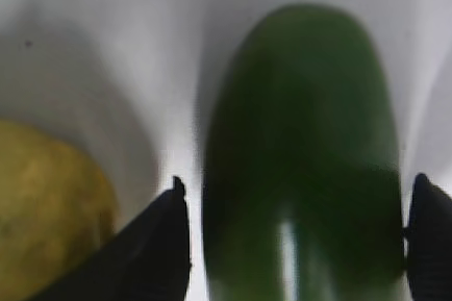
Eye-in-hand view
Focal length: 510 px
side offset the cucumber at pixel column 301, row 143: right by 0.001 m
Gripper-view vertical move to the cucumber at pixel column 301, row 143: up
